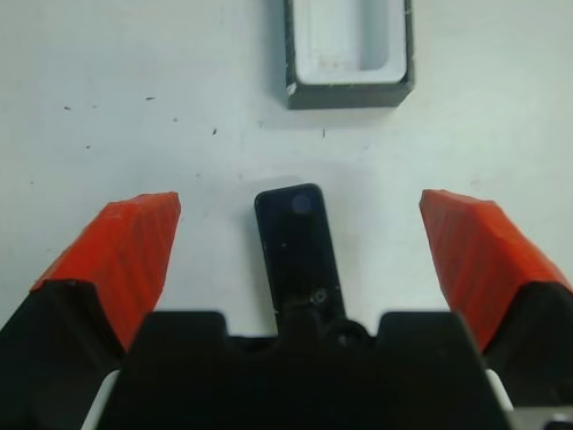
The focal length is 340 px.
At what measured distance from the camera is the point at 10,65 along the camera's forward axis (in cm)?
15.9

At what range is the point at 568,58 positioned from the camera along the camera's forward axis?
152 mm

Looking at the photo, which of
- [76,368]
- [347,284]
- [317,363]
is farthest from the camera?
[347,284]

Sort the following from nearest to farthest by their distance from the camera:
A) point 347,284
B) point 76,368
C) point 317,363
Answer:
1. point 317,363
2. point 76,368
3. point 347,284

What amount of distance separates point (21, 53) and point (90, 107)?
0.135ft

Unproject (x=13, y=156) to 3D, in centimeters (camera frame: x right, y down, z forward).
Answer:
(-12.1, -2.6, 15.6)

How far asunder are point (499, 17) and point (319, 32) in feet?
0.266

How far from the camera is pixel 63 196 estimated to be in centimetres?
15.4

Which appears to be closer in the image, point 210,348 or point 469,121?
point 210,348

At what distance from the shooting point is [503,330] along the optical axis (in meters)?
0.077

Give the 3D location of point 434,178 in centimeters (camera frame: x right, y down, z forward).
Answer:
(6.5, -1.6, 15.1)

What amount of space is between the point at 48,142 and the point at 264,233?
0.346ft

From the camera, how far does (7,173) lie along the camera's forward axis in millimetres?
156

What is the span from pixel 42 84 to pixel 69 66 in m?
0.015

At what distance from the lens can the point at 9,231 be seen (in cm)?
15.4

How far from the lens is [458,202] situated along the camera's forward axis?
101 mm

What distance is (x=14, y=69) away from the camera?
0.159 metres

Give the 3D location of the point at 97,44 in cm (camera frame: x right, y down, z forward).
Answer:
(-8.4, -7.5, 15.8)

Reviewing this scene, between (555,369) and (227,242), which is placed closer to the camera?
(555,369)

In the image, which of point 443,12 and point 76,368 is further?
point 443,12

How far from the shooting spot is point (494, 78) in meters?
0.152

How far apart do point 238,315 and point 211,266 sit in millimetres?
24

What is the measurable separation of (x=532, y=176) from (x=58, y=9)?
224 millimetres
